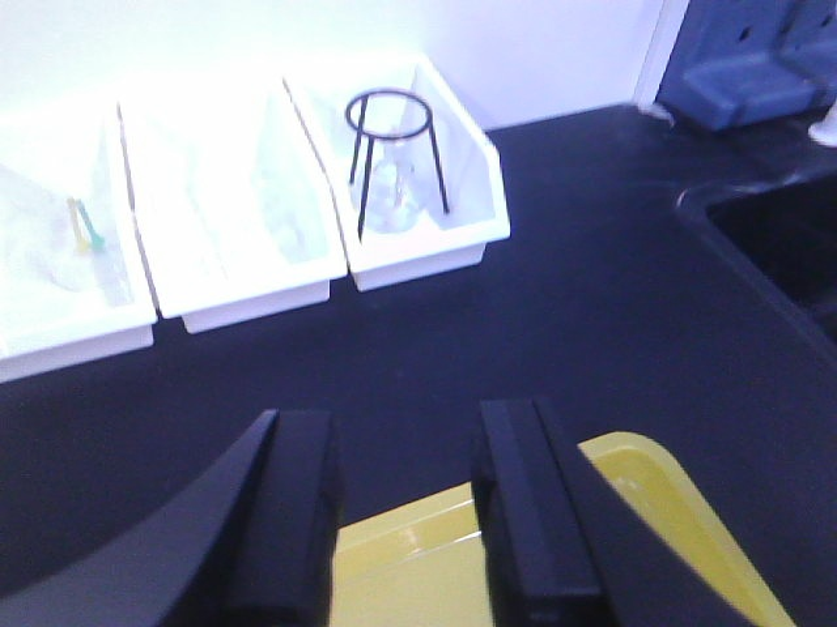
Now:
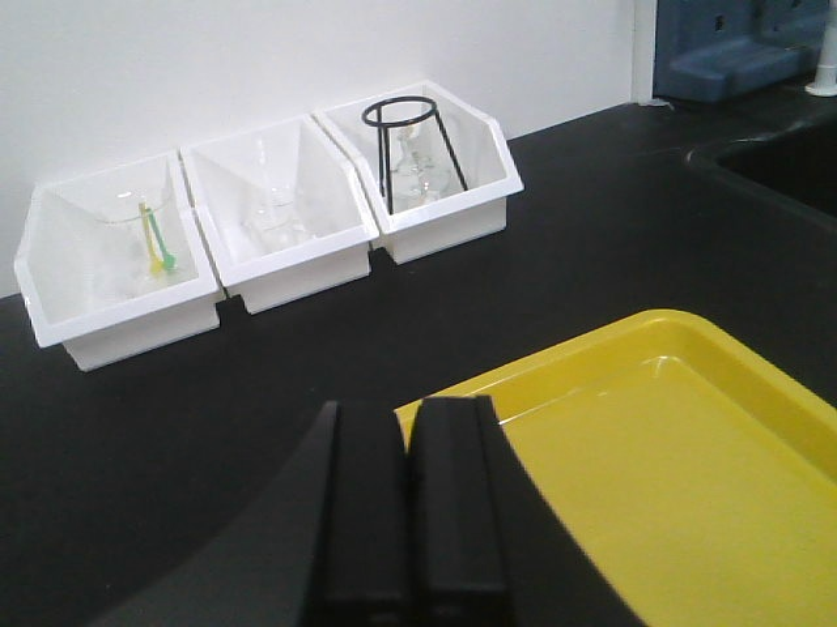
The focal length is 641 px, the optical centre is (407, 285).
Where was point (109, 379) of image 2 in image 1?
[21, 398]
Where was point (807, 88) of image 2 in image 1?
[812, 129]
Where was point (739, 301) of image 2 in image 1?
[704, 414]
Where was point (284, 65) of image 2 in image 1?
[257, 23]
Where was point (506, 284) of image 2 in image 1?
[474, 342]
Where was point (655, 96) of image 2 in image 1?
[658, 101]
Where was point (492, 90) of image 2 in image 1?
[490, 75]
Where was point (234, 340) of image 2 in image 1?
[168, 365]
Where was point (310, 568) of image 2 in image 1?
on the gripper
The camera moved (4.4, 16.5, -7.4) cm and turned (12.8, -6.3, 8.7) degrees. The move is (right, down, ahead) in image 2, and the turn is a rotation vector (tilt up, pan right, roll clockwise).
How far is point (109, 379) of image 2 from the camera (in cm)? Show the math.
Match in image 1: (21, 398)
Lens distortion: small
Corrected for the turn = (21, 398) rotated by (-12.8, 6.3, -8.7) degrees = (119, 597)
Shift in y = 597 − 379 = 218 px
Pixels from centre = 597 − 285 = 312 px
Depth = (focal length × move down − pixels from centre × move ahead) ÷ shift = (641 × 16.5 − 312 × (-7.4)) ÷ 218 = (10576.5 − (-2308.8)) ÷ 218 = 12885.3 ÷ 218 = 59.1 cm
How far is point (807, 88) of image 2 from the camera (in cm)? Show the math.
Match in image 1: (812, 129)
Lens distortion: small
Corrected for the turn = (812, 129) rotated by (-12.8, 6.3, -8.7) degrees = (879, 202)
Shift in y = 202 − 88 = 114 px
Pixels from centre = 202 − 285 = -83 px
Depth = (focal length × move down − pixels from centre × move ahead) ÷ shift = (641 × 16.5 − (-83) × (-7.4)) ÷ 114 = (10576.5 − 614.2) ÷ 114 = 9962.3 ÷ 114 = 87.4 cm
